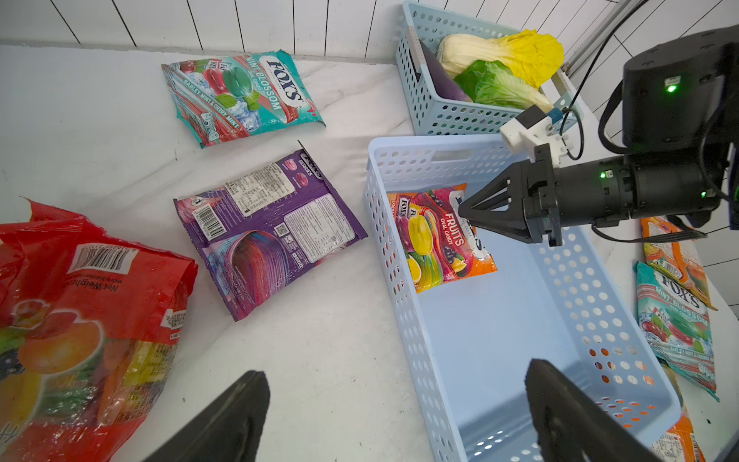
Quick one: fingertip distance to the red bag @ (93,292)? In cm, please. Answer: I'd put it at 22.8 cm.
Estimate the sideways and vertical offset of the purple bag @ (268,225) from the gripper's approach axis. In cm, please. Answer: It's 11.9 cm to the left and 2.8 cm down in the gripper's frame.
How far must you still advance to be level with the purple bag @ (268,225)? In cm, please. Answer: The purple bag @ (268,225) is 18.1 cm ahead.
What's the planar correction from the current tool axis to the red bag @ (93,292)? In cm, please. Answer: In the gripper's frame, pointing the fingers straight at the red bag @ (93,292) calls for a shift of 20.9 cm to the left and 3.3 cm down.
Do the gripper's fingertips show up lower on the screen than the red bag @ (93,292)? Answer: Yes.
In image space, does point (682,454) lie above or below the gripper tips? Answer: In the picture, point (682,454) is below the gripper tips.
